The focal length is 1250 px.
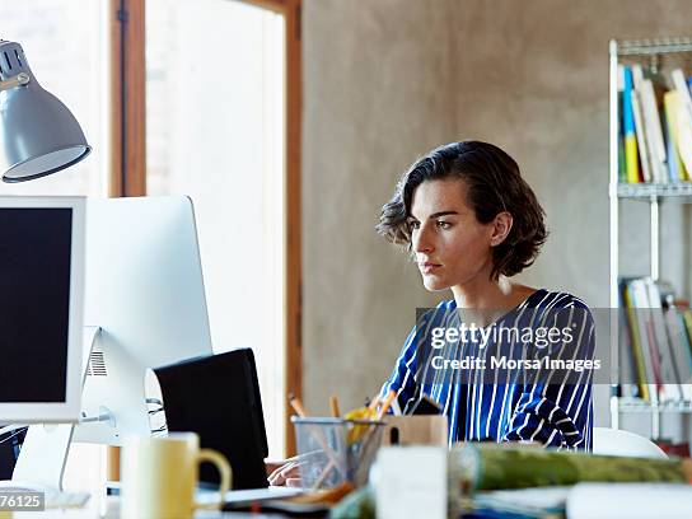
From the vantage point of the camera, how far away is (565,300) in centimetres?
231

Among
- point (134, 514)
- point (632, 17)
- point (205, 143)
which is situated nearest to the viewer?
point (134, 514)

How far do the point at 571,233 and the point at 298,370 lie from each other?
1.05m

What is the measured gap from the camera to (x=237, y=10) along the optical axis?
11.4 ft

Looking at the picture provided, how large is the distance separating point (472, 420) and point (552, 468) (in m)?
0.81

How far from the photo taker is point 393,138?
4.02 m

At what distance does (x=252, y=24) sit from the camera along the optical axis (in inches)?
139

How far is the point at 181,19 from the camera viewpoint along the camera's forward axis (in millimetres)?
3242

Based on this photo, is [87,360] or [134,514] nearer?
[134,514]

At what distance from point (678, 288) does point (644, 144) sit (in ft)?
1.70

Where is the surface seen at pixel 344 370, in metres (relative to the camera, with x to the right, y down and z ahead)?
(-0.01, 0.34, 3.83)

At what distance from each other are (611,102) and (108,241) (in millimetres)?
2077

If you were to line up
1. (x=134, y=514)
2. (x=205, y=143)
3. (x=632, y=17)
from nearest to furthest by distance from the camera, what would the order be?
(x=134, y=514) < (x=205, y=143) < (x=632, y=17)

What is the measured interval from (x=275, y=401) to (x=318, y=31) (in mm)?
1103

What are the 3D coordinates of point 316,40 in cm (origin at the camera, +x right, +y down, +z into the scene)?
(-9, -65, 371)

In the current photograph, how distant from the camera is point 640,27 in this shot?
3955 millimetres

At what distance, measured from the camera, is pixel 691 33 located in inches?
153

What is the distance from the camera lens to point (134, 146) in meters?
3.04

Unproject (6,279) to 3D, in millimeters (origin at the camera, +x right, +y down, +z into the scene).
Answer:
(-470, 27, 1729)

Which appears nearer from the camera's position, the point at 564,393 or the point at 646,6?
the point at 564,393

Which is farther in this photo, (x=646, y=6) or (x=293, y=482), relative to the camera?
(x=646, y=6)

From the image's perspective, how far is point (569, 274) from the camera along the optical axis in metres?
4.06

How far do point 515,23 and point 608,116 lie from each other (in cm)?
46
